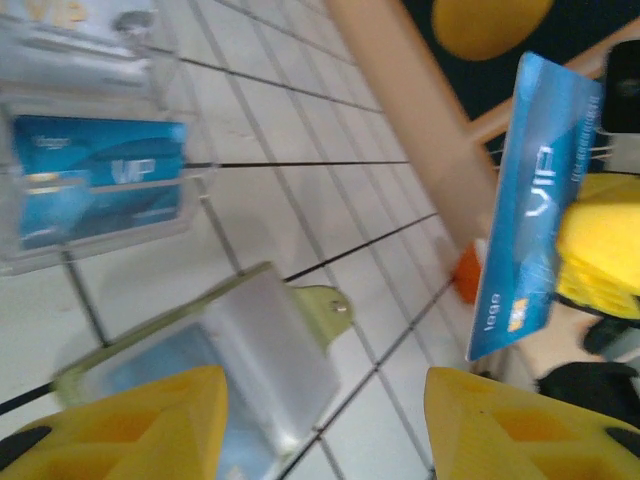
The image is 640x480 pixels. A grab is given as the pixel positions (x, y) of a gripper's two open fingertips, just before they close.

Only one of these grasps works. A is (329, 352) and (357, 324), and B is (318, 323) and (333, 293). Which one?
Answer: B

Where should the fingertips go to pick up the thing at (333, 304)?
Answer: [[316, 338], [343, 294]]

